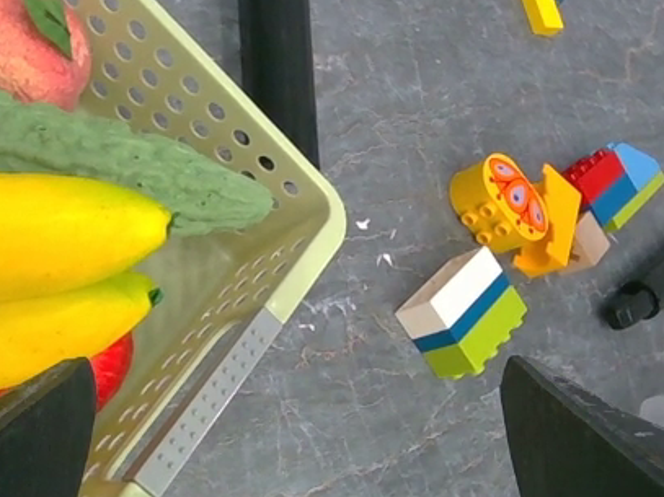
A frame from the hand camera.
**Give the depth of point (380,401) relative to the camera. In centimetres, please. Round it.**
The depth is 39 cm.

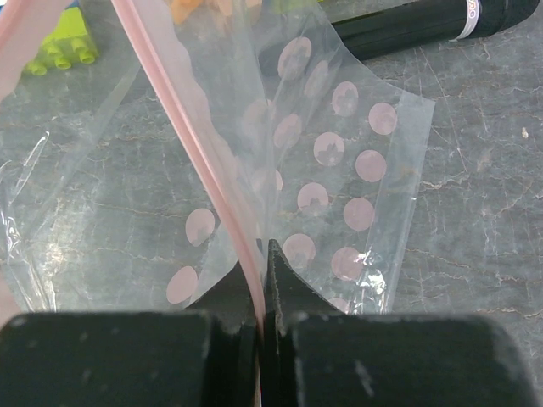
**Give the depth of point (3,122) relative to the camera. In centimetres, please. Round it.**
The depth is 24 cm.

